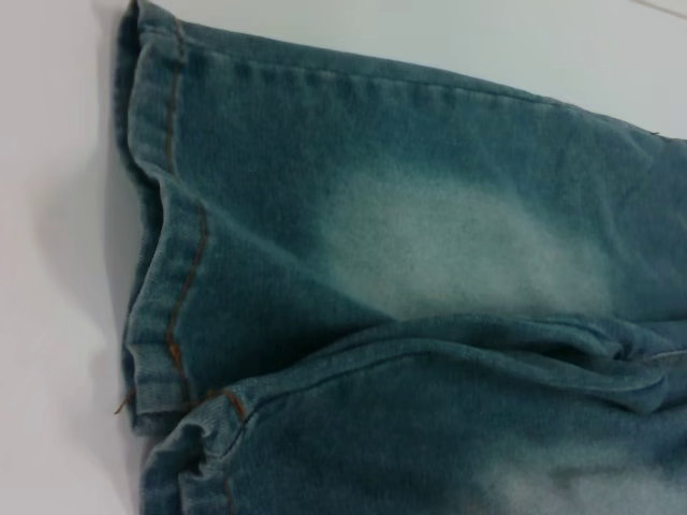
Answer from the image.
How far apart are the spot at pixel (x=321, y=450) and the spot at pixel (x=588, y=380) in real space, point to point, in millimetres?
123 millimetres.
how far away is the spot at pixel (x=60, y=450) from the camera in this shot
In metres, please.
0.193 metres.
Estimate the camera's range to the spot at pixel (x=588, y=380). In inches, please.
11.0 inches.
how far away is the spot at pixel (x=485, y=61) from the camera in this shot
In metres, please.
0.393 metres.
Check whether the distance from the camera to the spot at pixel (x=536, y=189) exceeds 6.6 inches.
Yes.
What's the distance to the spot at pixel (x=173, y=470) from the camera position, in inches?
7.7 inches.
